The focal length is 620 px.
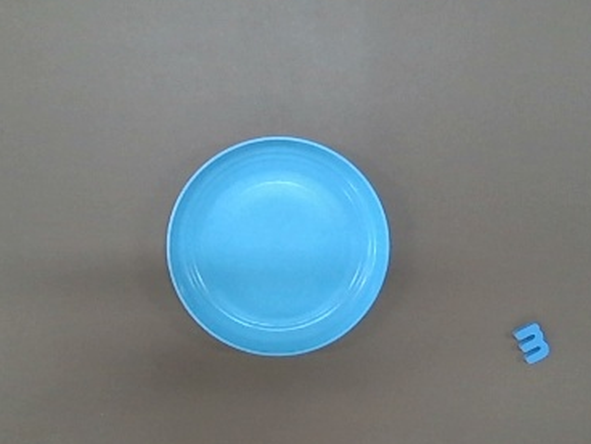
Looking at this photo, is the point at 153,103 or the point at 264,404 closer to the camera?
the point at 153,103

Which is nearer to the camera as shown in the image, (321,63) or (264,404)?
(321,63)

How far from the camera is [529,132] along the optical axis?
57.9 cm

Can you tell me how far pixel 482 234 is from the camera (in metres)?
0.589

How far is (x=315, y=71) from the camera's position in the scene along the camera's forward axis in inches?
22.02

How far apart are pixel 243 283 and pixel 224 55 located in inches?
8.02

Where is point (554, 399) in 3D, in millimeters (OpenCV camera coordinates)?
(255, 175, 614)

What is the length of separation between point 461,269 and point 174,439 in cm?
32.2

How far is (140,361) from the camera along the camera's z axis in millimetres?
581

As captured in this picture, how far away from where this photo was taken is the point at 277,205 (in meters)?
0.567

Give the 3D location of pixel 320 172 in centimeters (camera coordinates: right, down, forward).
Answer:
(2.2, -4.3, 56.4)

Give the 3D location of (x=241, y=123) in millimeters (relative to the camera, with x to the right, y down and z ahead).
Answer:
(-49, -87, 561)

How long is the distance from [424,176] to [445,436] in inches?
10.14

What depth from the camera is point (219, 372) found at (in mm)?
588

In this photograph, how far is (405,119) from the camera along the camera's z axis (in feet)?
1.872

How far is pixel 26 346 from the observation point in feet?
1.877

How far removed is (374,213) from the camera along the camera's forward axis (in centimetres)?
55.7

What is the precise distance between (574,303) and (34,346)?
1.695ft

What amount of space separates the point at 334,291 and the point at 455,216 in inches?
5.15

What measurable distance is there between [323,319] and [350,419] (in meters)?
0.110

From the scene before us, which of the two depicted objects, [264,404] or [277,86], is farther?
[264,404]
